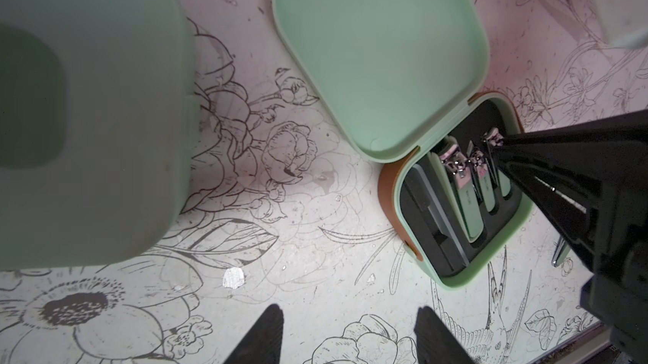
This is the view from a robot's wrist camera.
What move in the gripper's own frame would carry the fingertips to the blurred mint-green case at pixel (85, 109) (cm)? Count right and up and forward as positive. (-8.9, 6.8, 2.3)
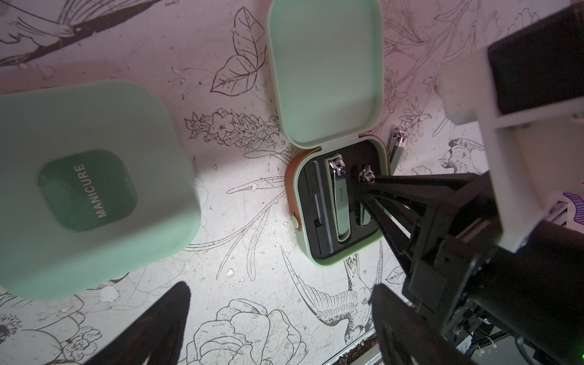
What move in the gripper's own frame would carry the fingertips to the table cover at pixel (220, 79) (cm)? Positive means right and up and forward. (-4.8, 8.1, 11.4)
